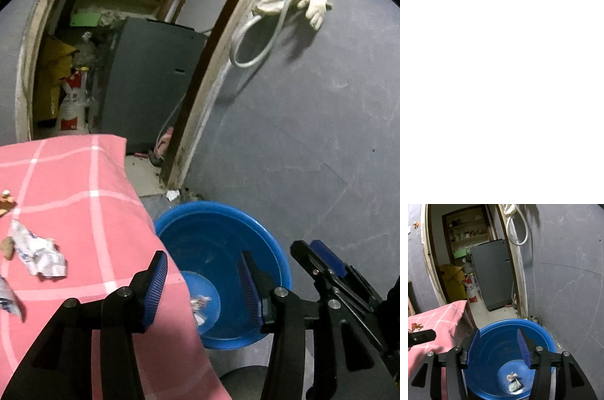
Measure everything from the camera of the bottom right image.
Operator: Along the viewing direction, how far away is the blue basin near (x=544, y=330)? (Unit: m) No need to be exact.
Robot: 0.26 metres.
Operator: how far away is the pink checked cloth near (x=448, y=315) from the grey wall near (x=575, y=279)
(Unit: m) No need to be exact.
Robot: 0.58 metres.
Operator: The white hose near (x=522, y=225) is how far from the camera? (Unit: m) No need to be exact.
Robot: 0.57 metres.
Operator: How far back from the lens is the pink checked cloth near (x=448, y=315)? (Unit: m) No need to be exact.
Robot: 0.28 metres.
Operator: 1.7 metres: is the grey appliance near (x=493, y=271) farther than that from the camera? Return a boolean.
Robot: False
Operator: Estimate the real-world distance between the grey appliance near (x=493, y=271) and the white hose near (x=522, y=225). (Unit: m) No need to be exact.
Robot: 0.63 metres.
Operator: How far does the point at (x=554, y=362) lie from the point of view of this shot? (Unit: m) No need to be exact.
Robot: 0.06 metres.
